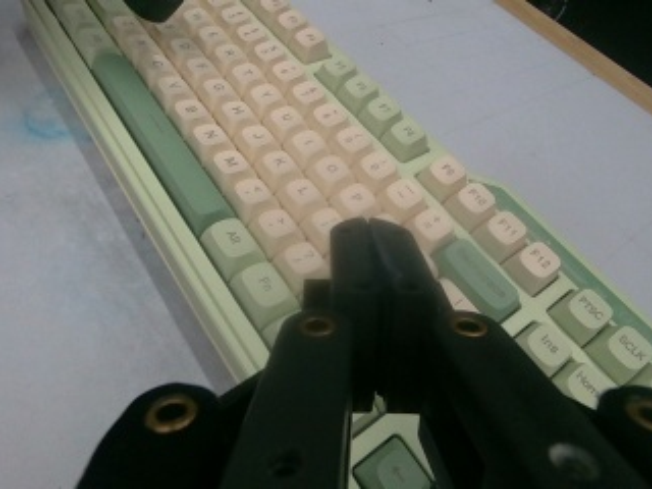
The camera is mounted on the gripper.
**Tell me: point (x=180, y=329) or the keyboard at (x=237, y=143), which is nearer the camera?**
point (x=180, y=329)

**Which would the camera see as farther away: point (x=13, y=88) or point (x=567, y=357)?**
point (x=13, y=88)

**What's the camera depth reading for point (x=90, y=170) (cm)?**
about 21.2 centimeters

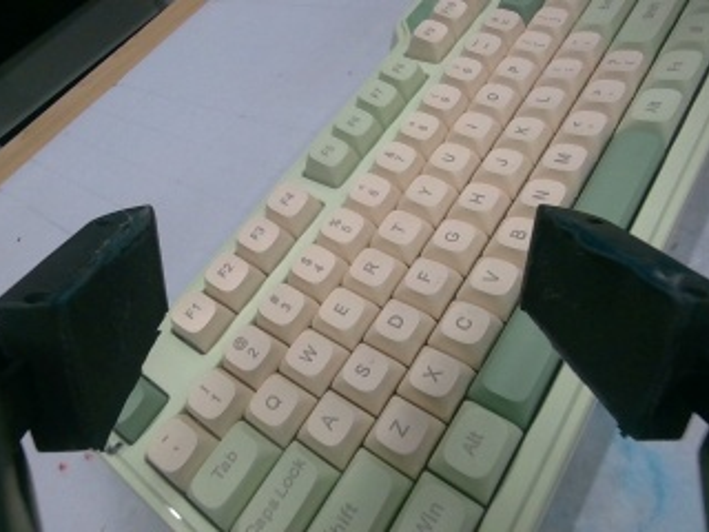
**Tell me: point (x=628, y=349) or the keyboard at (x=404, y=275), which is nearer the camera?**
point (x=628, y=349)

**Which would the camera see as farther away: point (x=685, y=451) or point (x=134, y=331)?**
point (x=685, y=451)

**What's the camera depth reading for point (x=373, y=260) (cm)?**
about 17.2 centimeters

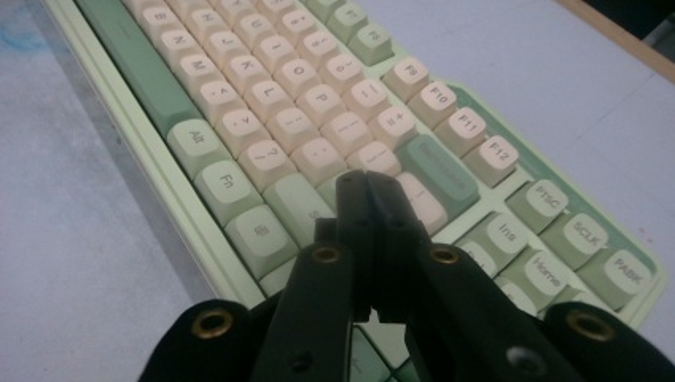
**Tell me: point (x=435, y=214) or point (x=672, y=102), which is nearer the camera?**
point (x=435, y=214)

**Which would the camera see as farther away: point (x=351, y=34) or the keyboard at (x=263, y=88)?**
point (x=351, y=34)

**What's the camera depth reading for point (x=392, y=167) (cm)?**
about 14.2 centimeters

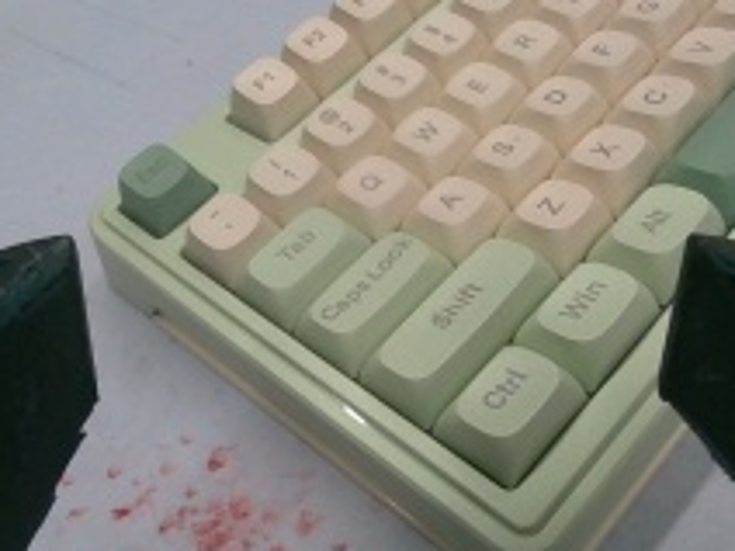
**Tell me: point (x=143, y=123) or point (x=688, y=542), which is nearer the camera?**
point (x=688, y=542)

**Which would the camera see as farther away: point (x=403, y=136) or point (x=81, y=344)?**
point (x=403, y=136)

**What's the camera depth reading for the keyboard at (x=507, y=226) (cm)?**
about 15.6 centimeters

